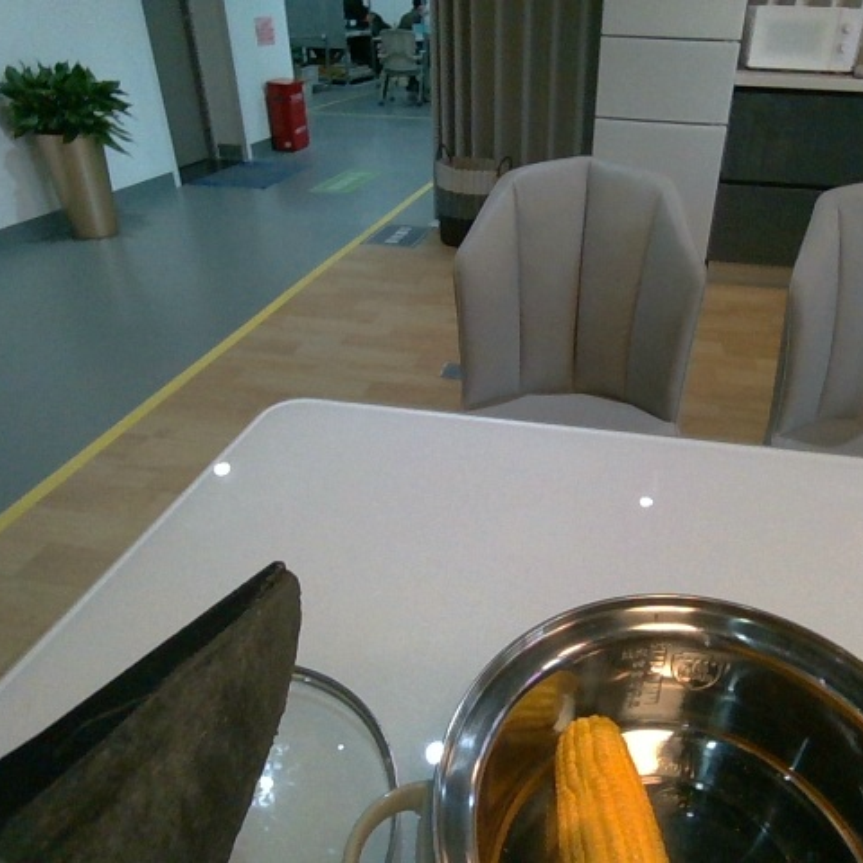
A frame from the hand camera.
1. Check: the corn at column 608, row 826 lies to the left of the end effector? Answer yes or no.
no
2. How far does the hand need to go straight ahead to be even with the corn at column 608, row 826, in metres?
0.101 metres
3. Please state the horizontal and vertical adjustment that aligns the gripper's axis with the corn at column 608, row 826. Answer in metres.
0.026 metres right / 0.222 metres down
